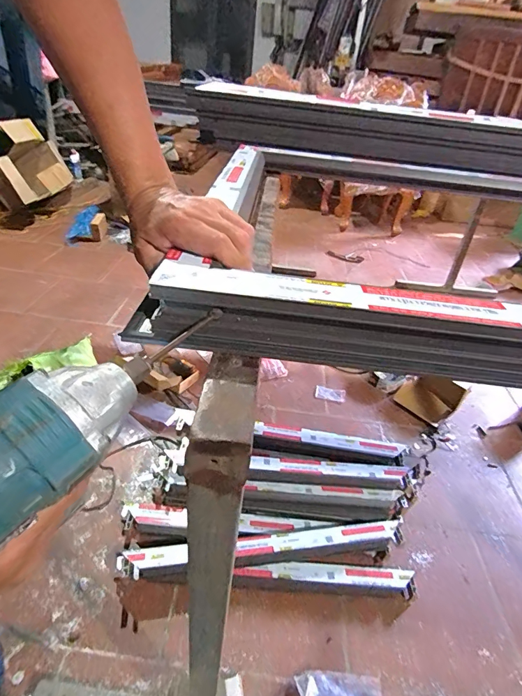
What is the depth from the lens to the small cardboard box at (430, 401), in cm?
161.4
